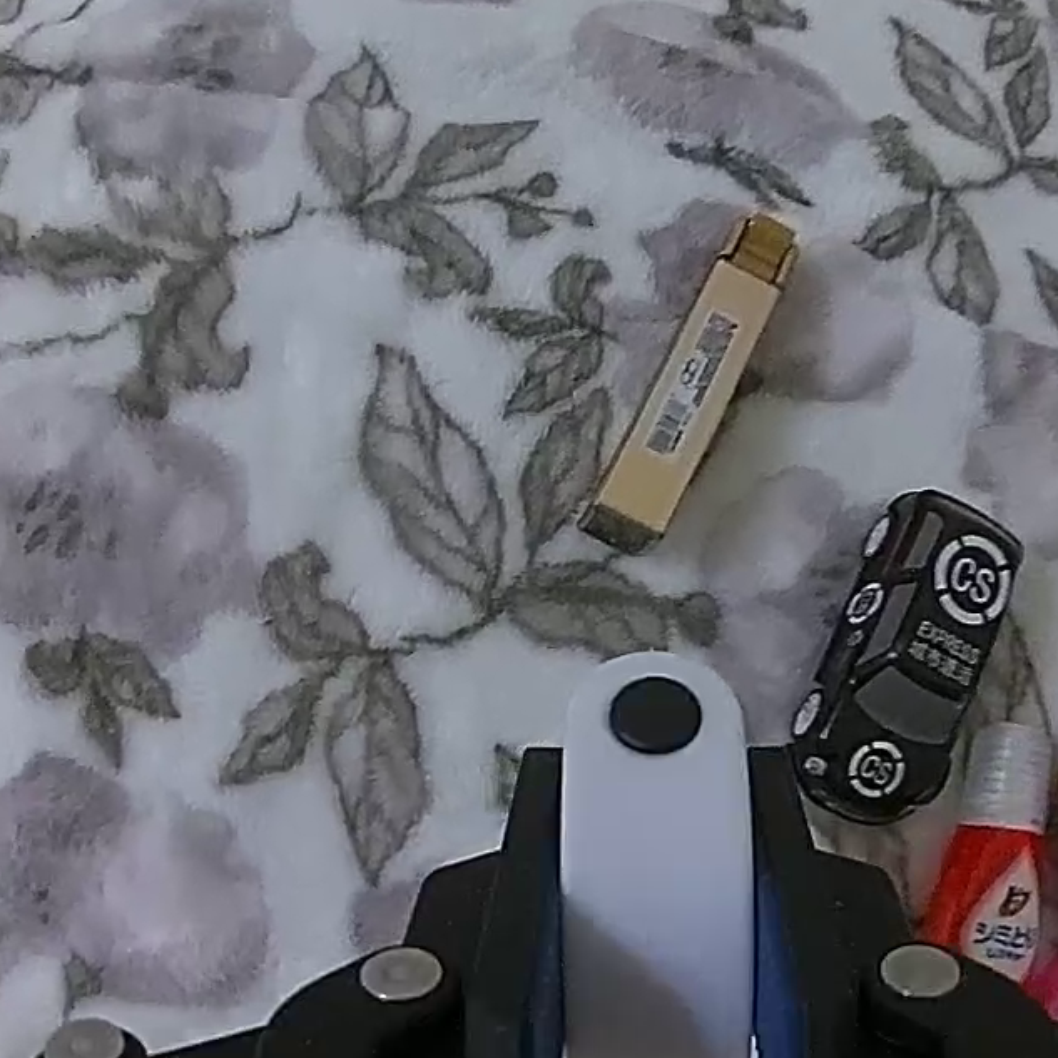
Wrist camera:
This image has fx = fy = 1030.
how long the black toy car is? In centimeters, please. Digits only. 7.0
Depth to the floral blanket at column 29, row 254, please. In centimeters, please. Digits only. 20.9
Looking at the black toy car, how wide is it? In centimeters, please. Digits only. 3.2
